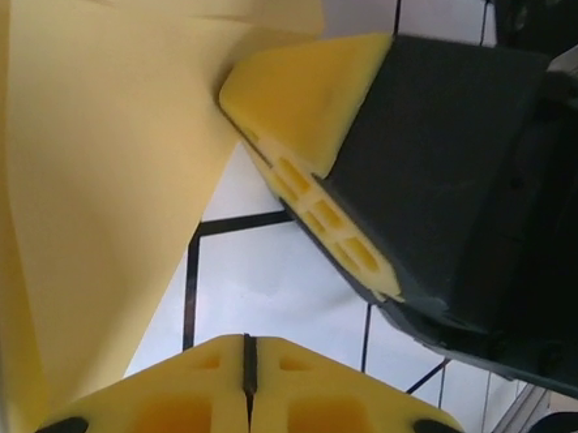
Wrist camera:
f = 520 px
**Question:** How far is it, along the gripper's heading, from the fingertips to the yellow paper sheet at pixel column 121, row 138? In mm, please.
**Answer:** Approx. 34 mm

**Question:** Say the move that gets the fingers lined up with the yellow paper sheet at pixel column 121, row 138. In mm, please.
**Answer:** Left: 28 mm, then up: 30 mm

